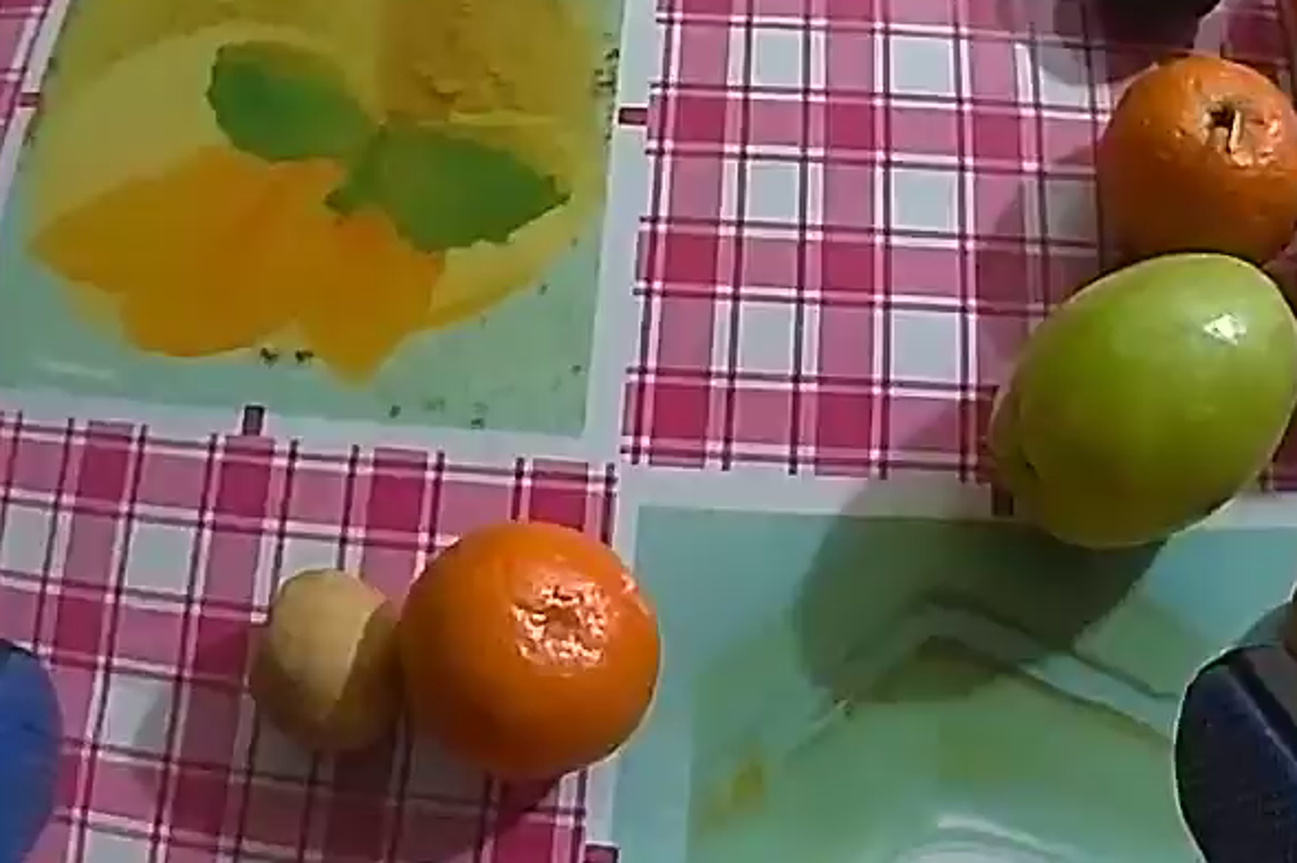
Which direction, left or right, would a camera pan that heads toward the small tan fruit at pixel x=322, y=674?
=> left
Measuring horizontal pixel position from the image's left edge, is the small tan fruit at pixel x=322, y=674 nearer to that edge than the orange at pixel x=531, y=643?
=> yes
